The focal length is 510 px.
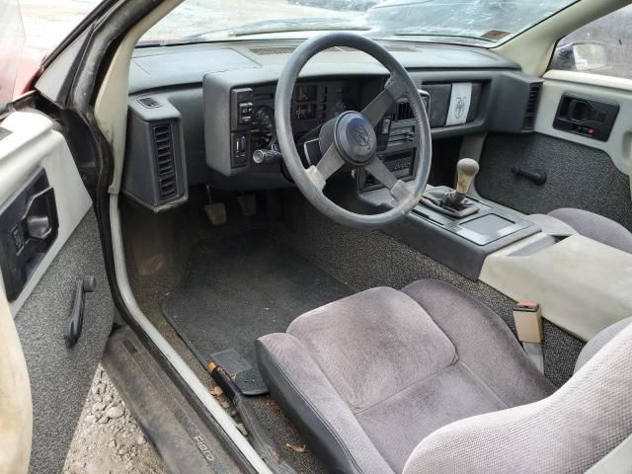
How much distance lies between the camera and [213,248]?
2.23m

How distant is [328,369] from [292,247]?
115cm

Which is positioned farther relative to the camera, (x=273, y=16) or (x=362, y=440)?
(x=273, y=16)

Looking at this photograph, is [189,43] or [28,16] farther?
[189,43]

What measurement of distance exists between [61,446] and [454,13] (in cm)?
232

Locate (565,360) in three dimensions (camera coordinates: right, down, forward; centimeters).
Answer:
(60, 30, 123)

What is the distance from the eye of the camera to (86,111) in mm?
1206

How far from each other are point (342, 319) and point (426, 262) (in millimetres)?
441

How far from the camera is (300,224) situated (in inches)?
88.0

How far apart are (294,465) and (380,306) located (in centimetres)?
45

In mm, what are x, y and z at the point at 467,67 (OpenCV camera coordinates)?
(653, -729, 2209)

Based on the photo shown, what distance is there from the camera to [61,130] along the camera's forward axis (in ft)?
4.04

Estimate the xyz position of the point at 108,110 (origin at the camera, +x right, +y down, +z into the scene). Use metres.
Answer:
(-0.50, -0.31, 1.24)

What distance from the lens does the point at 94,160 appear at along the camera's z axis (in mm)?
1316

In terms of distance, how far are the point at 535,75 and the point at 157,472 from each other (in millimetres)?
2235

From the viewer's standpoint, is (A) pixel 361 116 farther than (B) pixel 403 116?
No

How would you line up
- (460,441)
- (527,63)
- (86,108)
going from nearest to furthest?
(460,441)
(86,108)
(527,63)

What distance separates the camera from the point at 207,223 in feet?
7.40

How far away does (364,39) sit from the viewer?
1.29 m

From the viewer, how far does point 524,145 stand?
2.43m

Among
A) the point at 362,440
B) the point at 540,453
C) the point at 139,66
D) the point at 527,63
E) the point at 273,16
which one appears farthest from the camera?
the point at 527,63

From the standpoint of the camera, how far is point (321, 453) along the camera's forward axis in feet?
3.38

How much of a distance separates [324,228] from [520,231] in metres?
0.81
